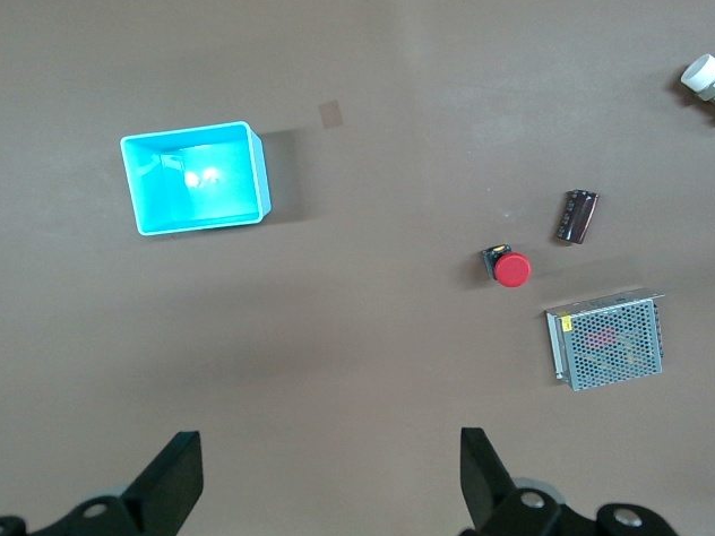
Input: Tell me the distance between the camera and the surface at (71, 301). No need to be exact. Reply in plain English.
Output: I'd estimate 58 centimeters.
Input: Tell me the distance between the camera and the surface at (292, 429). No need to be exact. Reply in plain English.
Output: I'd estimate 60 centimeters.
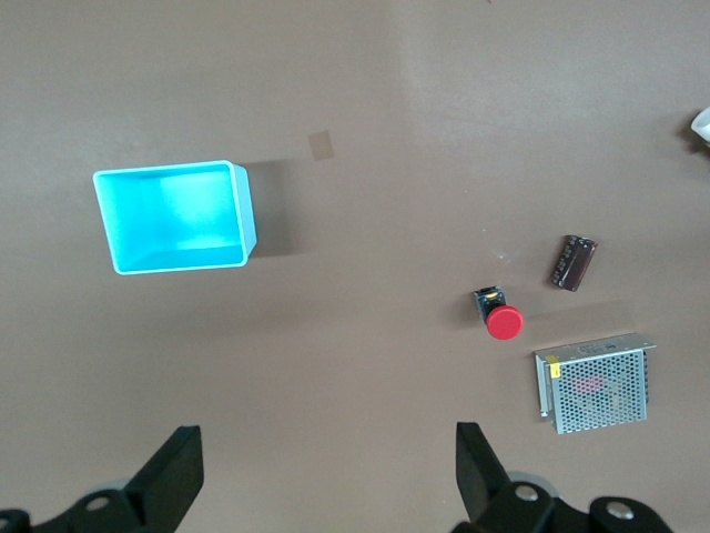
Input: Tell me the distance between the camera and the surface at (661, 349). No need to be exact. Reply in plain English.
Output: I'd estimate 54 centimeters.
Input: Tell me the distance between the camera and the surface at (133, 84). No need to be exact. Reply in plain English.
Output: I'd estimate 47 centimeters.
